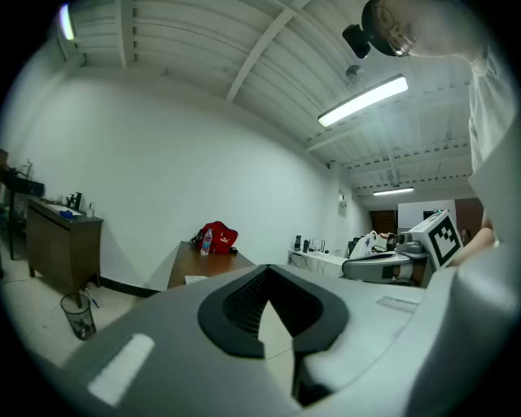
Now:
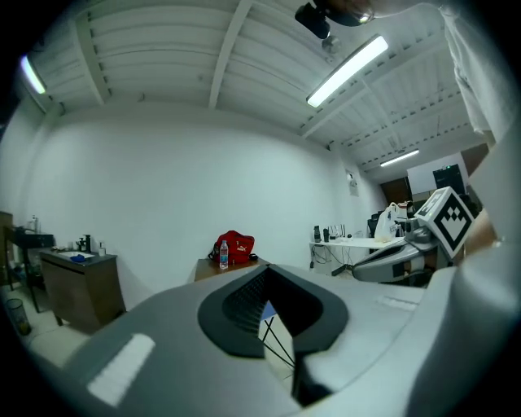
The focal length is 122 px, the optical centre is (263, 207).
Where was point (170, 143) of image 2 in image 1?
[181, 125]
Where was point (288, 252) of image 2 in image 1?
[267, 254]
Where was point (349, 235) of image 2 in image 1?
[326, 251]
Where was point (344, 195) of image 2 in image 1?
[332, 214]
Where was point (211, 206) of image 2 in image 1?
[205, 194]
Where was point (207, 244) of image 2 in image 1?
[192, 229]
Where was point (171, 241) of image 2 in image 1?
[159, 218]
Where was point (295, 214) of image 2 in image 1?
[281, 220]
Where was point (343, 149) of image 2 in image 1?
[342, 171]
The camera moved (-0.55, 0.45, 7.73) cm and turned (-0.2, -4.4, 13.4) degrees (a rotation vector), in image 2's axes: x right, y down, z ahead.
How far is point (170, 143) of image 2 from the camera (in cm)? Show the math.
In image 1: (181, 125)
Lens distortion: too large to triangulate
Estimated depth ≈ 111.7 cm
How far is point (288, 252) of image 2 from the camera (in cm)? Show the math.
In image 1: (267, 254)
Lens distortion: small
Without the rotation = (267, 254) rotated by (0.2, 4.4, -13.4) degrees = (287, 251)
Disparity in x = 287 - 288 = -1 px, too small to triangulate
Estimated depth ≈ 157.5 cm
